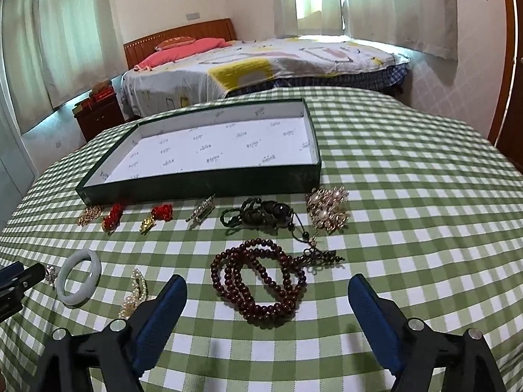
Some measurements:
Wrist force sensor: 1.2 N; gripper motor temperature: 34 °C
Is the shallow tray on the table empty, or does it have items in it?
The tray looks empty.
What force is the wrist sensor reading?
The wrist force sensor reads 1.2 N.
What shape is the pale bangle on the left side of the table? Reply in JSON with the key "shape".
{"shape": "ring"}
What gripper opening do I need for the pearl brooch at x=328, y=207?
0.034 m.
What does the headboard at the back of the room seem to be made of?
Brown wood
